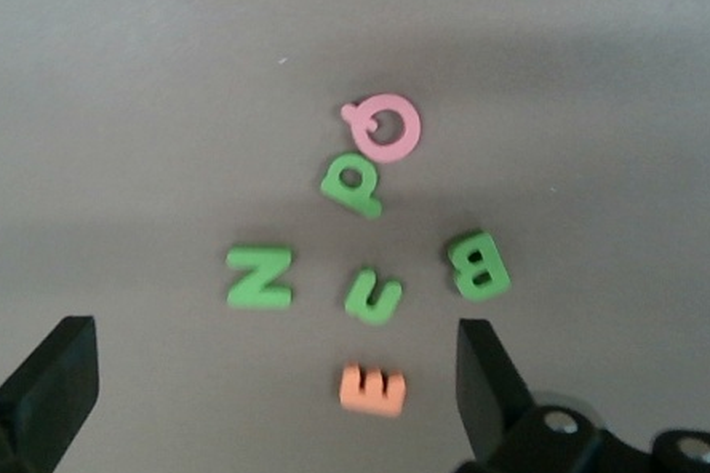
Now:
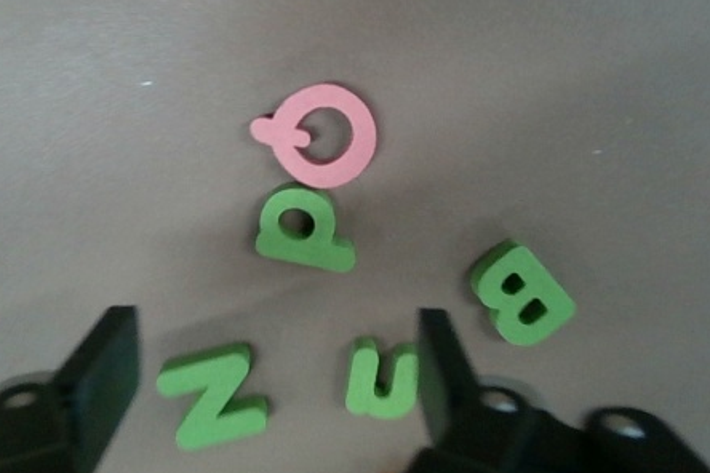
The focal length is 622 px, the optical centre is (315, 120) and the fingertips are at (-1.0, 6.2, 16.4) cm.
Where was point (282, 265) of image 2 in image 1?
[332, 203]
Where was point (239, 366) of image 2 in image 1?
[282, 261]
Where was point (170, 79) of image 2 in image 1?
[298, 61]
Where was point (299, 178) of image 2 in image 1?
[362, 150]
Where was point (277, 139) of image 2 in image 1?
[356, 121]
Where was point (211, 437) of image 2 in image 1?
[251, 302]
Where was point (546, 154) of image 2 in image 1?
[520, 181]
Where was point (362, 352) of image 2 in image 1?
[365, 274]
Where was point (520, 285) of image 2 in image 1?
[479, 259]
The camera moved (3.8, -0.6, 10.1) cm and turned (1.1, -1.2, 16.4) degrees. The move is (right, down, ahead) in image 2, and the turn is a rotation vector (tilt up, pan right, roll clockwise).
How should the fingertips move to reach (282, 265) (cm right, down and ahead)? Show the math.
In image 1: (332, 203)
Lens distortion: small
Without the rotation = (332, 203) rotated by (-1.1, 1.2, -16.4) degrees = (369, 205)
Shift in x = 369 - 282 = 87 px
Pixels from centre = 369 - 315 = 54 px
Depth = (focal length * move right - pixels from centre * move ahead) / shift = (622 * 3.8 - 54 * 10.1) / 87 = (2363.6 - 545.4) / 87 = 1818.2 / 87 = 20.9 cm
Right of the camera = (x - centre x) * depth / focal length = (282 - 315) * 20.9 / 622 = -1.1 cm
Down from the camera = (y - centre y) * depth / focal length = (265 - 120) * 20.9 / 622 = 4.9 cm
From the fingertips = (right, down, depth) - fingertips = (-1.1, 4.9, 20.9) - (-1.0, 6.2, 16.4) = (-0.1, -1.3, 4.5) cm
Is that point where the fingertips would close? no
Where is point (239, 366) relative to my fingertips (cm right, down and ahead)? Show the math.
In image 1: (282, 261)
Lens distortion: small
Without the rotation = (282, 261) rotated by (-1.1, 1.2, -16.4) degrees = (338, 275)
Shift in x = 338 - 239 = 99 px
Pixels from centre = 338 - 315 = 23 px
Depth = (focal length * move right - pixels from centre * move ahead) / shift = (622 * 3.8 - 23 * 10.1) / 99 = (2363.6 - 232.3) / 99 = 2131.3 / 99 = 21.5 cm
Right of the camera = (x - centre x) * depth / focal length = (239 - 315) * 21.5 / 622 = -2.6 cm
Down from the camera = (y - centre y) * depth / focal length = (366 - 120) * 21.5 / 622 = 8.5 cm
From the fingertips = (right, down, depth) - fingertips = (-2.6, 8.5, 21.5) - (-1.0, 6.2, 16.4) = (-1.6, 2.3, 5.1) cm
Is that point where the fingertips would close? no
